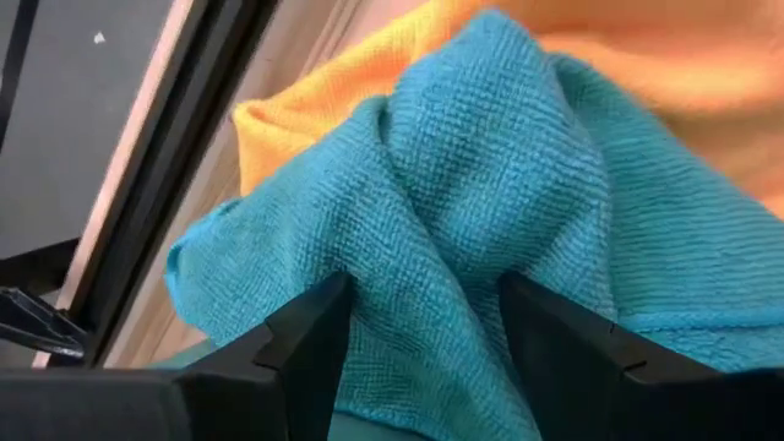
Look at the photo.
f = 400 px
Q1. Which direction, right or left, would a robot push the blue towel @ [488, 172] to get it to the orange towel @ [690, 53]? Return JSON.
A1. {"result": "right"}

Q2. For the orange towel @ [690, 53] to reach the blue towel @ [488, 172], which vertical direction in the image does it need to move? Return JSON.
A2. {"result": "down"}

